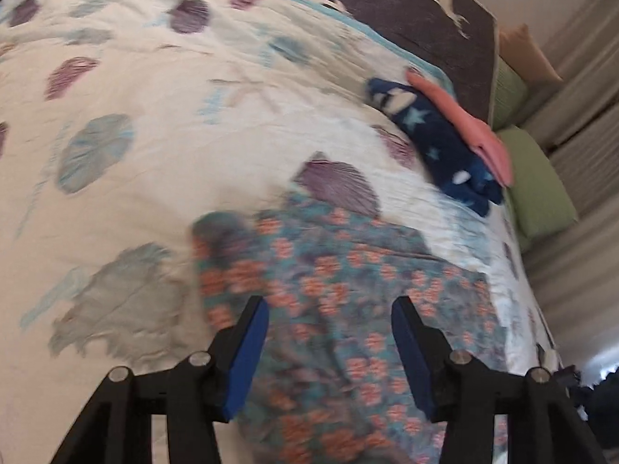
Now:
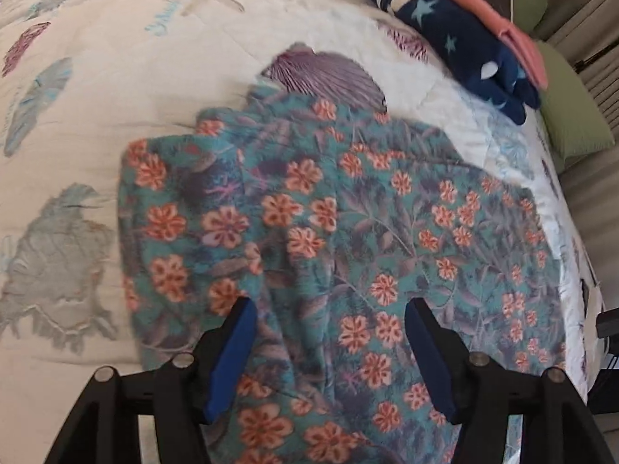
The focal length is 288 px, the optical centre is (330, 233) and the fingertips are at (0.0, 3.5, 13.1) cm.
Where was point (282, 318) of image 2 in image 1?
[314, 355]
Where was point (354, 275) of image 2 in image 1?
[356, 332]
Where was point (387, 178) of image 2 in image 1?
[378, 269]
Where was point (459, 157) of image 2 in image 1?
[429, 252]
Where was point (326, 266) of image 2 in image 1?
[341, 325]
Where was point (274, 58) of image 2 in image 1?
[302, 165]
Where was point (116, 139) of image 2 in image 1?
[184, 213]
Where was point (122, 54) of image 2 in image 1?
[179, 132]
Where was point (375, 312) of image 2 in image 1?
[368, 356]
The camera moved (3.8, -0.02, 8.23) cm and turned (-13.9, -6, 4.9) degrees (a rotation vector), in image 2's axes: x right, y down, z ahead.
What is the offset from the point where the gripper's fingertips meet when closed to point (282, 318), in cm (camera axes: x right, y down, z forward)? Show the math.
Match in image 1: (314, 355)
Lens distortion: small
Corrected for the turn = (314, 355) rotated by (13.9, 6, -4.9) degrees = (351, 279)
Shift in x = 351 - 282 = 69 px
Pixels from centre = 351 - 330 = 21 px
Depth = (focal length × move right - pixels from centre × move ahead) / shift = (288 × 3.8 - 21 × 8.23) / 69 = (1094.4 - 172.83) / 69 = 921.57 / 69 = 13.4 cm
Right of the camera ≈ -2.3 cm
Down from the camera ≈ 4.1 cm
Offset = (right, down, depth) - fingertips = (-2.3, 4.1, 13.4) - (0.0, 3.5, 13.1) = (-2.3, 0.6, 0.3) cm
Between the fingers? maybe
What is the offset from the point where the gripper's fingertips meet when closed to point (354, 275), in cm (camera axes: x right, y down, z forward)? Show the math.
Match in image 1: (356, 332)
Lens distortion: small
Corrected for the turn = (356, 332) rotated by (13.9, 6, -4.9) degrees = (390, 256)
Shift in x = 390 - 354 = 36 px
Pixels from centre = 390 - 330 = 60 px
Depth = (focal length × move right - pixels from centre × move ahead) / shift = (288 × 3.8 - 60 × 8.23) / 36 = (1094.4 - 493.8) / 36 = 600.6 / 36 = 16.7 cm
Right of the camera = (x - centre x) × depth / focal length = (354 - 330) × 16.7 / 288 = 1.4 cm
Down from the camera = (y - centre y) × depth / focal length = (275 - 233) × 16.7 / 288 = 2.4 cm
Offset = (right, down, depth) - fingertips = (1.4, 2.4, 16.7) - (0.0, 3.5, 13.1) = (1.4, -1.1, 3.6) cm
Between the fingers? no
